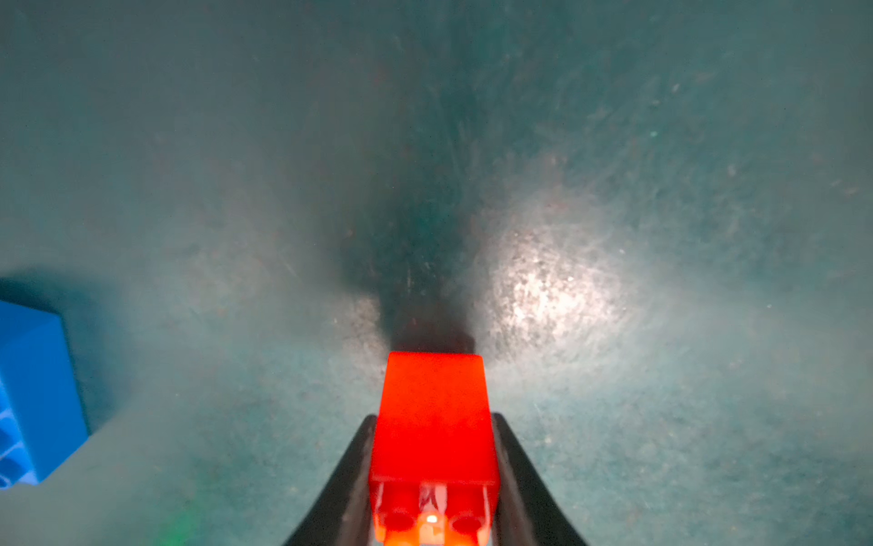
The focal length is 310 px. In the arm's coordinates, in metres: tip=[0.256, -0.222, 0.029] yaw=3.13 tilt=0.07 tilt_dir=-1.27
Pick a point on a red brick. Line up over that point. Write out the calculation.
Red brick: pixel (433, 387)
Spot straight below the gripper: (433, 439)
Gap right in the picture ≈ 0.000 m
Gap up in the picture ≈ 0.016 m
Picture right, in the arm's axes = (cos(yaw), sin(yaw)) = (cos(3.13), sin(3.13)) = (-1.000, 0.012)
Picture up, in the arm's axes = (-sin(yaw), cos(yaw)) = (-0.012, -1.000)
Move = gap right × picture right + gap up × picture up = 0.000 × (-1.000, 0.012) + 0.016 × (-0.012, -1.000) = (0.000, -0.016) m
New position = tip + move = (0.256, -0.222) + (0.000, -0.016) = (0.256, -0.238) m
Length of the move = √(0.000² + (-0.016)²) = 0.016 m
Lined up before moving (within 0.02 m)? 0.016 < 0.02, so yes
